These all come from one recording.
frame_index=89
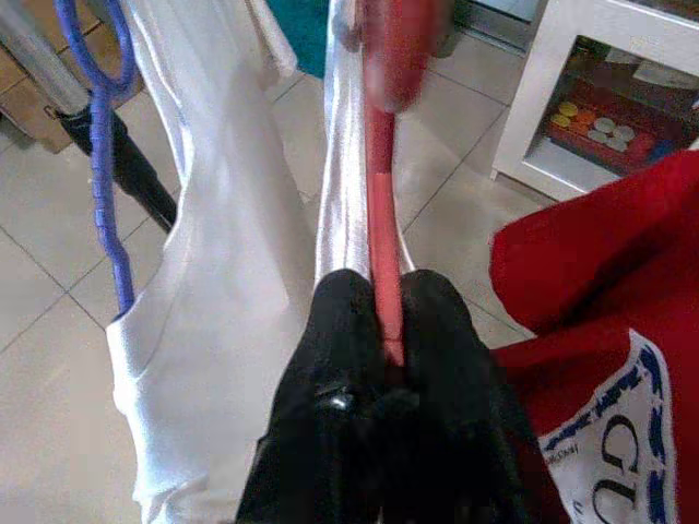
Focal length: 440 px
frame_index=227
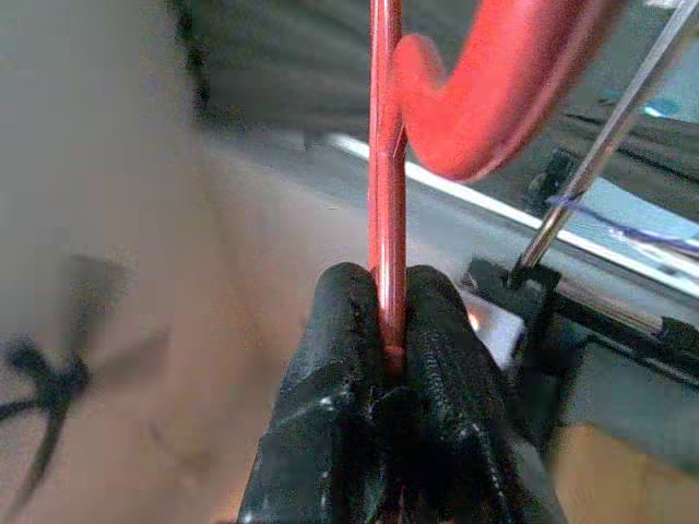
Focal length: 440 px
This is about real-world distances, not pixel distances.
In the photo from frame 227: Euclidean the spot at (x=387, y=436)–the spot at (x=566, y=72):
2.0 inches
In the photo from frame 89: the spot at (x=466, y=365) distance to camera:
2.5 inches
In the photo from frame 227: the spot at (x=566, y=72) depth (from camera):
1.9 inches
